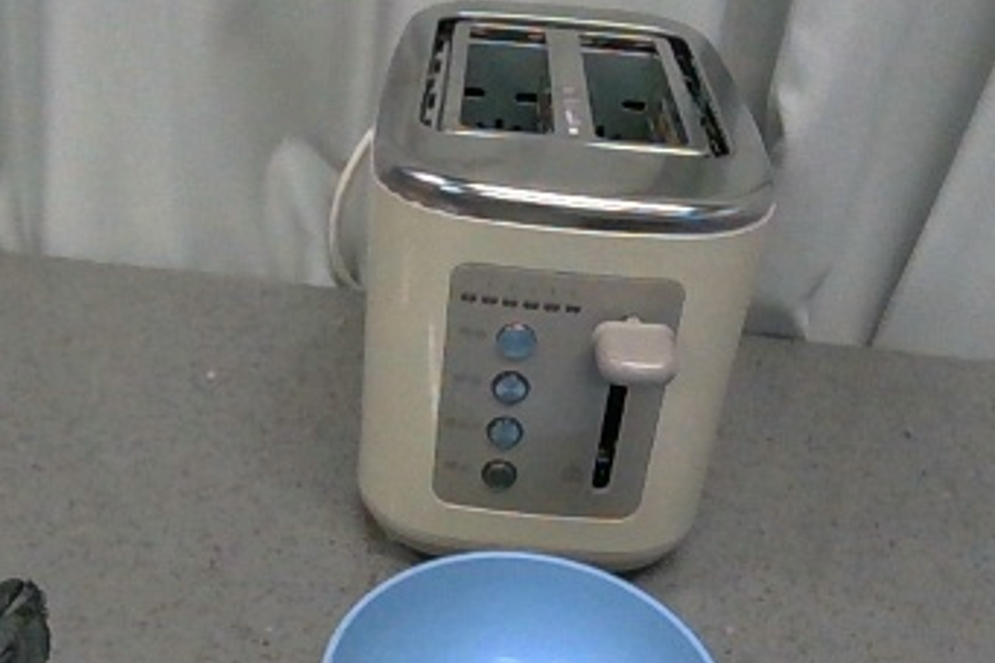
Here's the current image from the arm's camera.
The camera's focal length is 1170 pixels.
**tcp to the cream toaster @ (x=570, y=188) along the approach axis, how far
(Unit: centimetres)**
Approximately 31 cm.

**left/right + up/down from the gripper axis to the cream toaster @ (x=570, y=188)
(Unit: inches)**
Move the gripper 2 in right and 3 in down.

